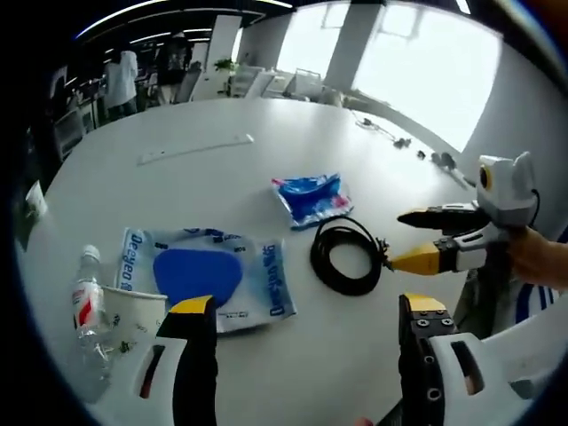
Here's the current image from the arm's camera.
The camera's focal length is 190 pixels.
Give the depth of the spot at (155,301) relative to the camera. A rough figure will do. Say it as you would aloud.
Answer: ten centimetres
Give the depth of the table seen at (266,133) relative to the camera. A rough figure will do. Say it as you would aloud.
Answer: fifty-one centimetres
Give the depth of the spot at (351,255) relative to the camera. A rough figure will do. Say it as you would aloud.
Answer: twenty-six centimetres
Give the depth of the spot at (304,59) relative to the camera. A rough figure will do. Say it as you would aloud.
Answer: two hundred sixty-six centimetres
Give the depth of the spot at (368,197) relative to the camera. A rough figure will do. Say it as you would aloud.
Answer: thirty-nine centimetres
